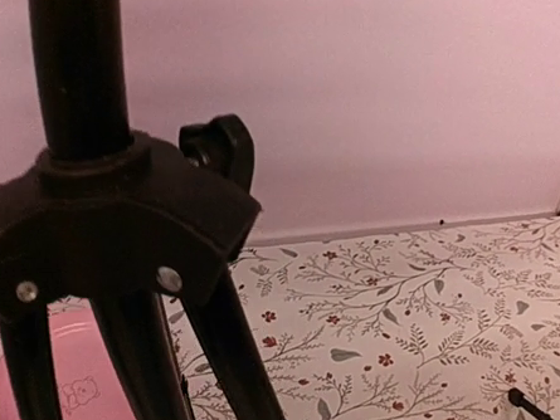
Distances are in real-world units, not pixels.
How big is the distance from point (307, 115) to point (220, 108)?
11.5cm

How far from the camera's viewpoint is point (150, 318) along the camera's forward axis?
107 mm

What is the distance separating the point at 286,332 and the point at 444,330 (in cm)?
18.6

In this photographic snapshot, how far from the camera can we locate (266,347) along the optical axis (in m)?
0.44

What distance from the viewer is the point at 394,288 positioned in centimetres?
52.9

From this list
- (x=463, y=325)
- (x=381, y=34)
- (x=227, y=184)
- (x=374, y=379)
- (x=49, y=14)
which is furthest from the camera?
(x=381, y=34)

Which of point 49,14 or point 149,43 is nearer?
point 49,14

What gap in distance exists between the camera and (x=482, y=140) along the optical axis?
63.2 centimetres

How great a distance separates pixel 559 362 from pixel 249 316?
1.224ft

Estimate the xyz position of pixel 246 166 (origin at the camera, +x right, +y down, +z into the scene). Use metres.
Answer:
(-0.008, -0.011, 0.106)

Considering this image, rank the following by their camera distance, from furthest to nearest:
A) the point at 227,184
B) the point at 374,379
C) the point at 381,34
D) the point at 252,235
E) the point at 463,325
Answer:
the point at 252,235 → the point at 381,34 → the point at 463,325 → the point at 374,379 → the point at 227,184

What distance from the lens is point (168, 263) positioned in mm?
81

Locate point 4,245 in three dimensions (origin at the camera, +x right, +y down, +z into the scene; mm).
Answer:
(-53, 6, 71)

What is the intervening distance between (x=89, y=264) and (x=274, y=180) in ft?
1.72

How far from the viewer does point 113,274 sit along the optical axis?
0.08 m

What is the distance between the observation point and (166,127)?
53.3 cm

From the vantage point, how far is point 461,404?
371mm

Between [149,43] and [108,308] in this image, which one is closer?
[108,308]

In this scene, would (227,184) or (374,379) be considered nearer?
(227,184)

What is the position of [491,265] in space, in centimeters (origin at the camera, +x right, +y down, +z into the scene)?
(30.8, 8.0, 57.0)

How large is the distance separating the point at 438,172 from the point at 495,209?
15.9cm

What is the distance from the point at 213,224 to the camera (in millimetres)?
80

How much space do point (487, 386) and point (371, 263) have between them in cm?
23.7
